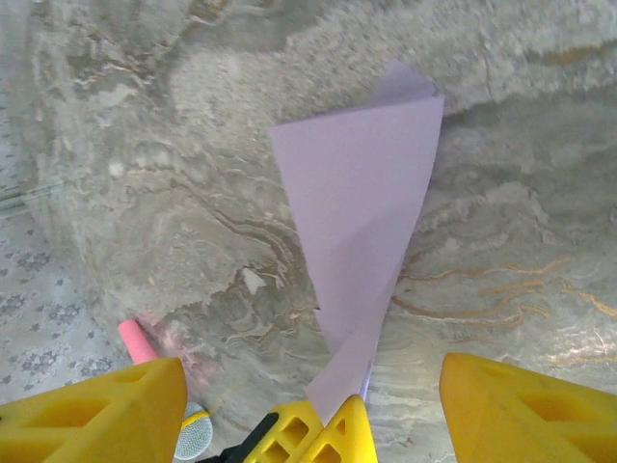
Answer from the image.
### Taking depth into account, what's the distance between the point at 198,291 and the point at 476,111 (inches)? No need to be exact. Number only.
10

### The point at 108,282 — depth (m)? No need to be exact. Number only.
0.49

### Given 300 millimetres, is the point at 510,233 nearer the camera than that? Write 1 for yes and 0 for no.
1

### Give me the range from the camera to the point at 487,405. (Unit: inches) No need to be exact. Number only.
3

